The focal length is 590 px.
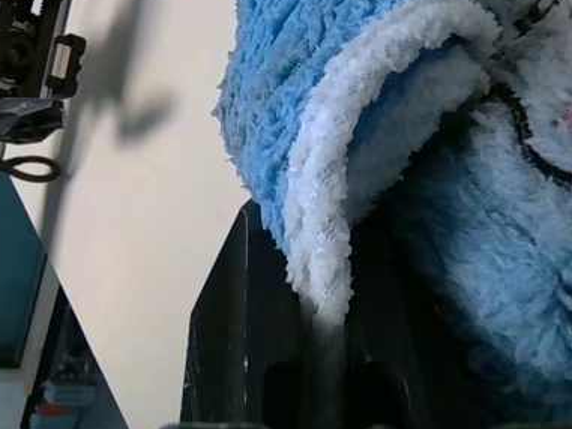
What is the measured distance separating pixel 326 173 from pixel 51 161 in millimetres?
390

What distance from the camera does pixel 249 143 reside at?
0.107 meters

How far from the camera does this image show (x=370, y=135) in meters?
0.094

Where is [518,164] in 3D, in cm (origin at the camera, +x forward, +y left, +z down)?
(9.5, -3.7, -0.8)

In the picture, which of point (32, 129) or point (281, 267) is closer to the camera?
point (281, 267)

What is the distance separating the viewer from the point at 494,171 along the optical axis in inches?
3.72

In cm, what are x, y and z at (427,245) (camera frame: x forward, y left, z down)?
(9.8, -2.3, 0.5)

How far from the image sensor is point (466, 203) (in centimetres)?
9.5

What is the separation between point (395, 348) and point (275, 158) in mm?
36

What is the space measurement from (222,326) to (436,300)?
3.4 cm

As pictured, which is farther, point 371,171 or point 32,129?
point 32,129

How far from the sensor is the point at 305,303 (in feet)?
0.299

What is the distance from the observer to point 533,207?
91 mm

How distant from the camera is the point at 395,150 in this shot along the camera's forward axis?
94mm

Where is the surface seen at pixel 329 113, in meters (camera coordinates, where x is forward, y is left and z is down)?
(0.088, -0.006, -0.015)

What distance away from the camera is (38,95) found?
353 millimetres

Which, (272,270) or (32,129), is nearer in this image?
(272,270)

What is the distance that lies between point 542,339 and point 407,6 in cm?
5.3

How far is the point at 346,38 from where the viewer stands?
0.308 feet

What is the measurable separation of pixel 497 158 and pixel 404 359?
36 millimetres
